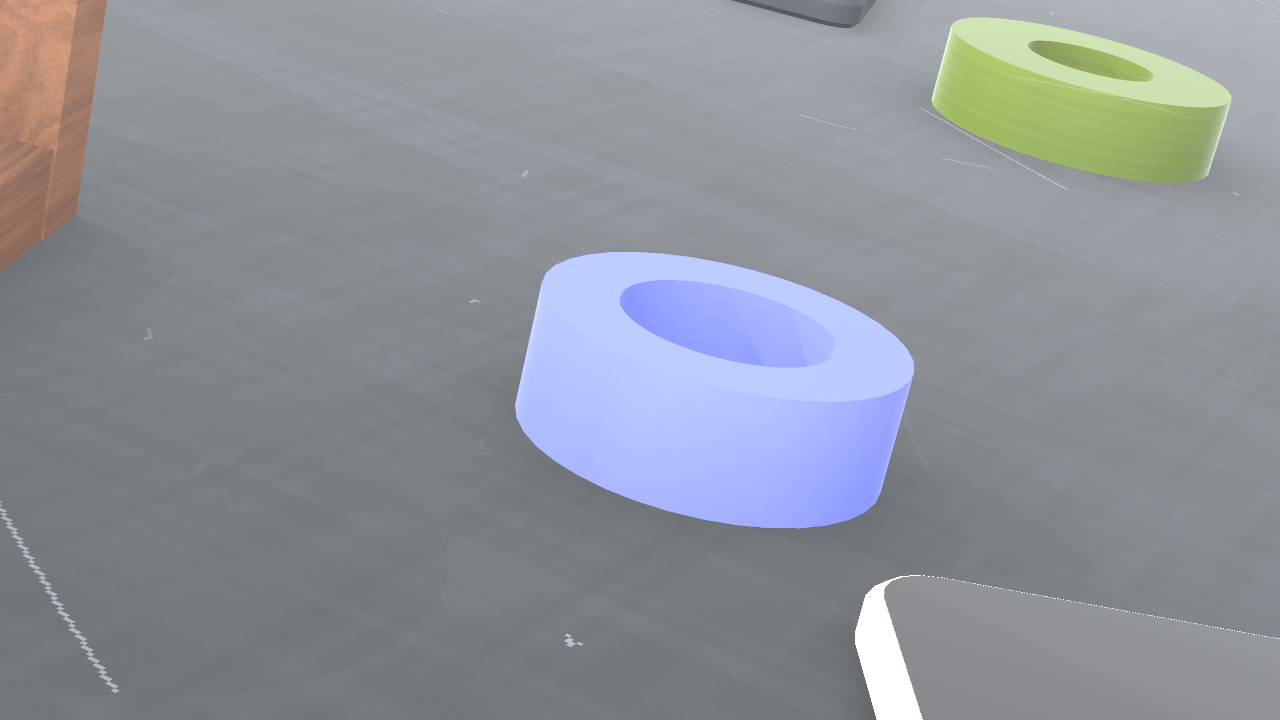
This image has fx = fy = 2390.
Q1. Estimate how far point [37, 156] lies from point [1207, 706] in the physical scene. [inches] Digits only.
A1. 7.4

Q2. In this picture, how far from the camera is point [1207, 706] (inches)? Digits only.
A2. 11.1

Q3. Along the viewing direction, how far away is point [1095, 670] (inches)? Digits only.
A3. 11.2

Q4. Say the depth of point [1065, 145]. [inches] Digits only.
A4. 22.0

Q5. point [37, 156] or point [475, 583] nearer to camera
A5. point [475, 583]

